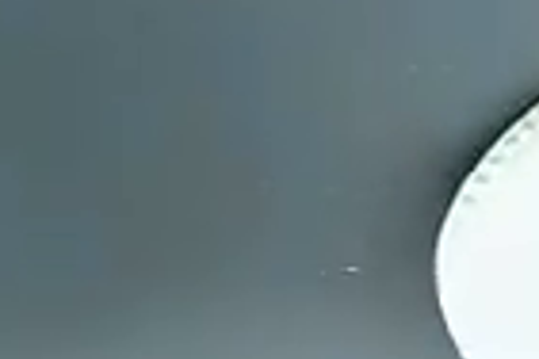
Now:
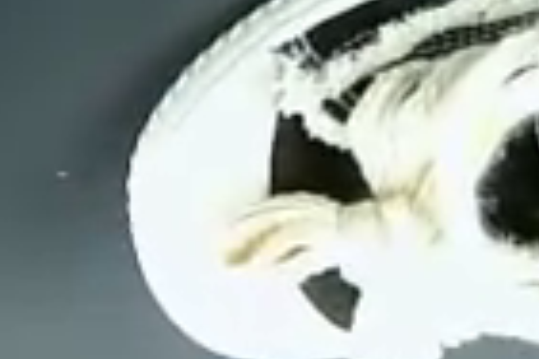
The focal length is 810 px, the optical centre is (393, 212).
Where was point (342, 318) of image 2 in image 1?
out of view
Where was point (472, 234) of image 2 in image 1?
out of view
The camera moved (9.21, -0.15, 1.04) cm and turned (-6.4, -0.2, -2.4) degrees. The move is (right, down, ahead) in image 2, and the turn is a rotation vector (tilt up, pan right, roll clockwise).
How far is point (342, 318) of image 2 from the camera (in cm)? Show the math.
Match in image 1: out of view, so can't triangulate
Depth by eye ~ 20.2 cm
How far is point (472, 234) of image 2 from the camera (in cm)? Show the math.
Match in image 1: out of view, so can't triangulate
Depth by eye ~ 15.8 cm
